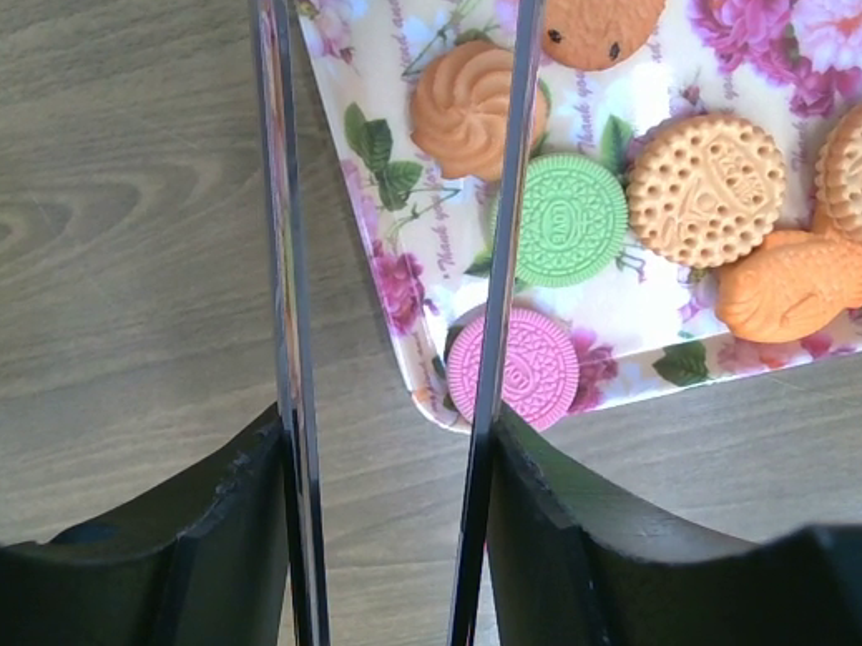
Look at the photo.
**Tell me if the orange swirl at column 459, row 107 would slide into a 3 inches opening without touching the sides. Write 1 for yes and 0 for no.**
1

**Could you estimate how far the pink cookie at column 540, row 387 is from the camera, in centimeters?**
roughly 22.1 centimeters

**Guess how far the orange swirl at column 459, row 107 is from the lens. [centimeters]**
roughly 19.4 centimeters

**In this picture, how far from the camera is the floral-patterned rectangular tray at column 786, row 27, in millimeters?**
roughly 194 millimeters

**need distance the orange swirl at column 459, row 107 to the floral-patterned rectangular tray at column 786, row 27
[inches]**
roughly 4.0 inches

